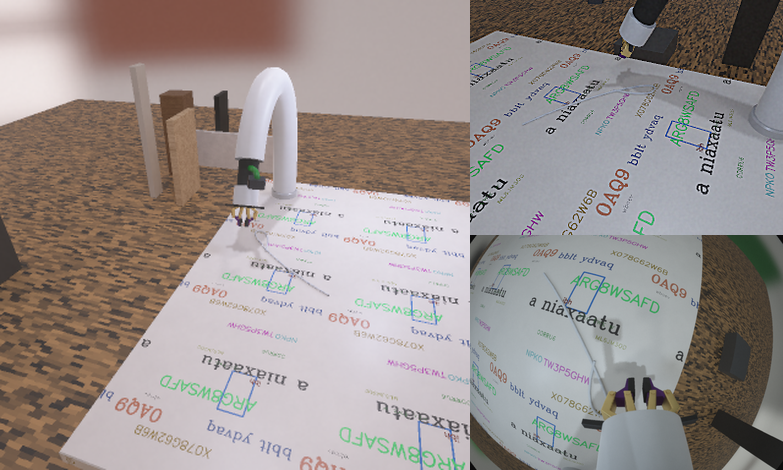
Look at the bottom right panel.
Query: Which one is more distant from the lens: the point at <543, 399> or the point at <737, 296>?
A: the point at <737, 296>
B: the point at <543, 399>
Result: A
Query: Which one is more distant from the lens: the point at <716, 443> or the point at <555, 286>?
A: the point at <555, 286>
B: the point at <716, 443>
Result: B
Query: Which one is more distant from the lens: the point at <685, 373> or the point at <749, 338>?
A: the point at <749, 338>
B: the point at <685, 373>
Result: A
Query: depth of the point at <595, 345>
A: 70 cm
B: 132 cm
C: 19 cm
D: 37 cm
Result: C
